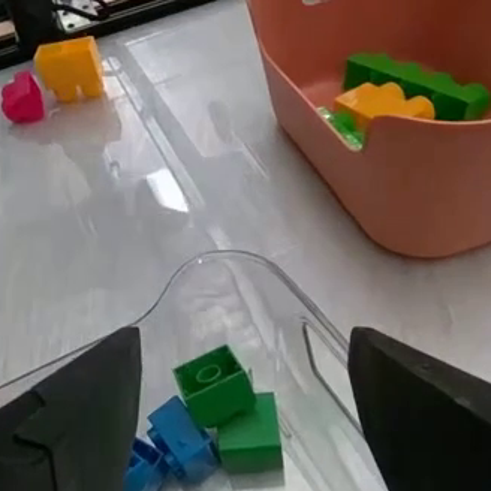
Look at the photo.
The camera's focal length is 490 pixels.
**distance left right from fingers to the orange bin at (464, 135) (centimetres)?**
12.0 to the right

**To aim straight at the orange bin, how far up or down in the gripper's frame should the gripper travel (centimetres)?**
3.5 up

**The orange bin — how far ahead of the fingertips along the approach axis (centimetres)? Just the number.**
14.5

